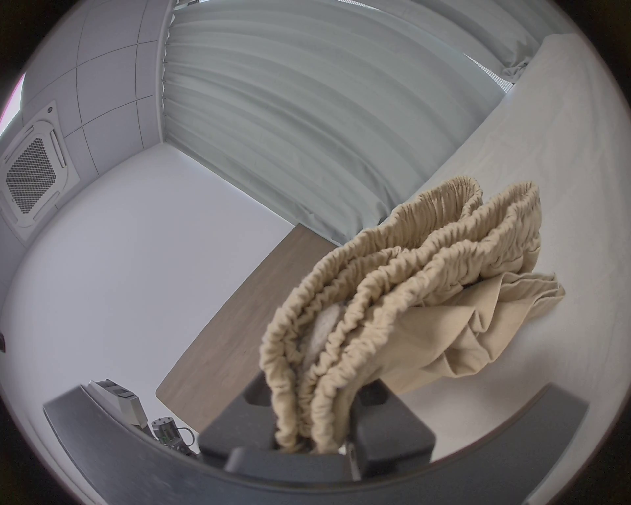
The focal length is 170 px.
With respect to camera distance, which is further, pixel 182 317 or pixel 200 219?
pixel 200 219

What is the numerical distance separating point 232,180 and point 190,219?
0.505m

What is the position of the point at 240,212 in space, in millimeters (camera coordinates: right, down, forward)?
(-610, -328, 1308)

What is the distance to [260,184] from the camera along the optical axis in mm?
1291

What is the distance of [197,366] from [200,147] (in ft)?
5.664

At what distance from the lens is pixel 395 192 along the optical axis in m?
0.908

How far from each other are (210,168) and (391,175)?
1.551m

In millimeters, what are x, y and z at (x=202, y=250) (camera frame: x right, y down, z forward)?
(-763, -19, 1031)

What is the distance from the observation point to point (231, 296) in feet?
3.007

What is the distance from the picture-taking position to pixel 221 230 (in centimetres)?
116.2

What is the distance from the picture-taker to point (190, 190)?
1236 mm

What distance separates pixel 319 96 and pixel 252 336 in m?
1.334

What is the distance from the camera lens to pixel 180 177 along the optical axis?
1274 mm

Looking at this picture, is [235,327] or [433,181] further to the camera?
[235,327]

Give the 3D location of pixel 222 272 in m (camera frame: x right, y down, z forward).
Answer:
(-0.590, 0.123, 1.011)

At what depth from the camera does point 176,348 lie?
0.672 meters

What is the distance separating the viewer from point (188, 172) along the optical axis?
1339 millimetres

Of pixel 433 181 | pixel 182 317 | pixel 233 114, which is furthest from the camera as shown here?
pixel 233 114

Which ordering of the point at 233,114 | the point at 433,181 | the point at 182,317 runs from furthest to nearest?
the point at 233,114 > the point at 182,317 > the point at 433,181

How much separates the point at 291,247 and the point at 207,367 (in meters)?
0.914

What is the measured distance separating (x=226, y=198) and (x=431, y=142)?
151.1 centimetres

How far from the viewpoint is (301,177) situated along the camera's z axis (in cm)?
111.9

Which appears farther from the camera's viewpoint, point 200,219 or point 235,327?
point 200,219
